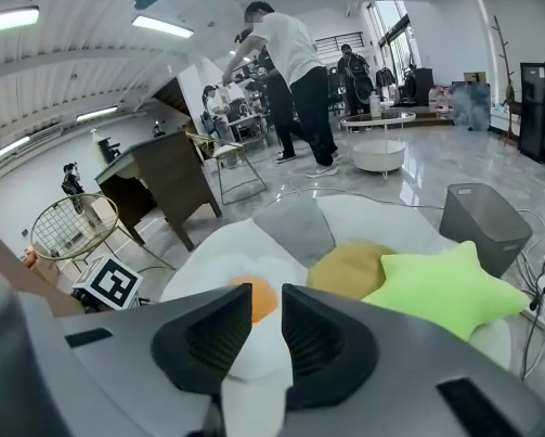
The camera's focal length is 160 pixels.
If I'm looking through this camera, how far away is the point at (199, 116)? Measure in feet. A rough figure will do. 12
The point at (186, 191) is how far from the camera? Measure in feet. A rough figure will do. 3
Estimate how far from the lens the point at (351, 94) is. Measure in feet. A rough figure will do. 7
